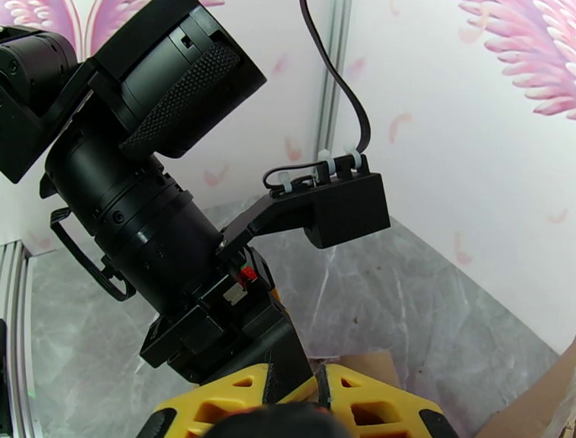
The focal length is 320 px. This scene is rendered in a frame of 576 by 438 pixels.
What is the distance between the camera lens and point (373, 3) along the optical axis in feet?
1.734

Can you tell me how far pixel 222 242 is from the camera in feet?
0.521

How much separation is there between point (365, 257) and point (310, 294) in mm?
132

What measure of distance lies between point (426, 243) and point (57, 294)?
659 mm

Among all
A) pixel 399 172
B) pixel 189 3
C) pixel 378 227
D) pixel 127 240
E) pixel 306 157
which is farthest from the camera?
pixel 306 157

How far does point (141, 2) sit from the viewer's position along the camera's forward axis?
40.3 centimetres

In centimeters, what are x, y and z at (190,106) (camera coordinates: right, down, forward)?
(-3.8, -4.4, 11.6)

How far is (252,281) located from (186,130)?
0.240 ft

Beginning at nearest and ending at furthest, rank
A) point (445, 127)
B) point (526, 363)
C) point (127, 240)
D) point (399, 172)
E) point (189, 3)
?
point (189, 3)
point (127, 240)
point (526, 363)
point (445, 127)
point (399, 172)

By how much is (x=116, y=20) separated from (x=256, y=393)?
1.881 feet

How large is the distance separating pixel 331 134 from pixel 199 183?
325 millimetres

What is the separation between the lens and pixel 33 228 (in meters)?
0.479

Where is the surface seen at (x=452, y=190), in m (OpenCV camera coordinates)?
(0.287, -0.049, 0.509)

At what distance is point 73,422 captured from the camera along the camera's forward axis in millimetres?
240

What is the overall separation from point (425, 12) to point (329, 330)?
1.807ft

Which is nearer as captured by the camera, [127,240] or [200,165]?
[127,240]

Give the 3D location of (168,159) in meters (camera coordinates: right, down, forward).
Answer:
(-0.232, -0.116, 0.592)

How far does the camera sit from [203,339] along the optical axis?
0.418 ft

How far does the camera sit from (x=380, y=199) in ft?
0.541

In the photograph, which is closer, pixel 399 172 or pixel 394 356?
pixel 394 356

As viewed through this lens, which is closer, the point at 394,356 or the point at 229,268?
the point at 229,268

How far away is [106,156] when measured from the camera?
0.129 m

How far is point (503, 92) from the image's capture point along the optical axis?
1.237 feet
